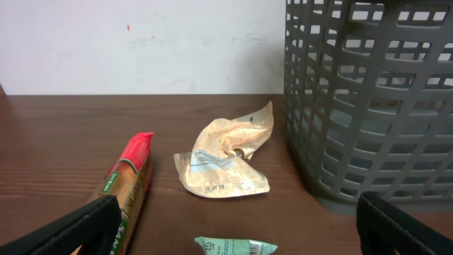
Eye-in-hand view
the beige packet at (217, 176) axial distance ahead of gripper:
17.2cm
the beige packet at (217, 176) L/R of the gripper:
left
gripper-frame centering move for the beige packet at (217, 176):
left 1.3cm, then down 11.7cm
